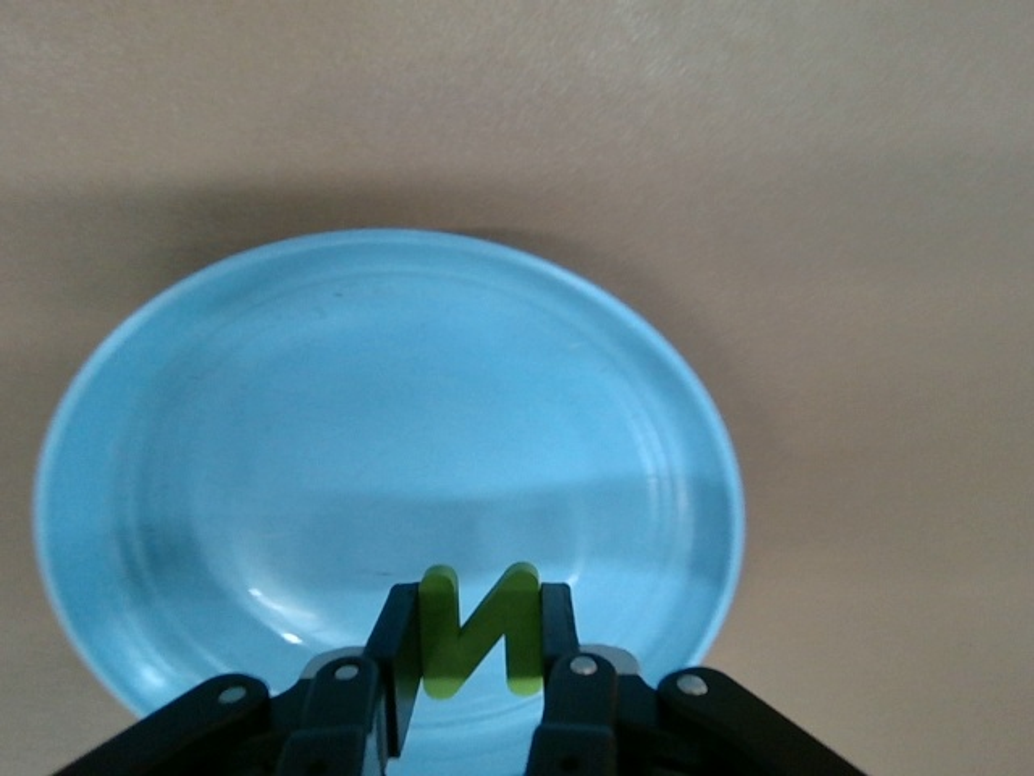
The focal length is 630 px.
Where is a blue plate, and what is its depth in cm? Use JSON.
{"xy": [340, 413], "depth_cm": 18.3}
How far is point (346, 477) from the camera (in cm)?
19.1
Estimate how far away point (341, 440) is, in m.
0.186
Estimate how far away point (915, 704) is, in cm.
25.0
